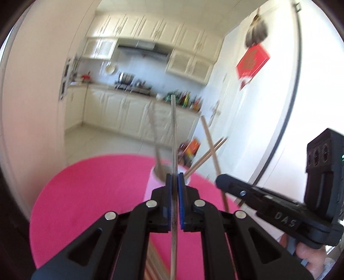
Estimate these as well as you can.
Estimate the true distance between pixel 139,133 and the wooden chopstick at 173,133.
2.12 m

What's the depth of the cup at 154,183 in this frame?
0.25 m

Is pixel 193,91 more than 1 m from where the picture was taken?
yep

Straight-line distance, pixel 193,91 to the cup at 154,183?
2.38 m

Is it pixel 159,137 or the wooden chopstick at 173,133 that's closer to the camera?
the wooden chopstick at 173,133

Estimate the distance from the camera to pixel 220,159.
0.82 m

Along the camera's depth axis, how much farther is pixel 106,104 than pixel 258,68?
1.40 m

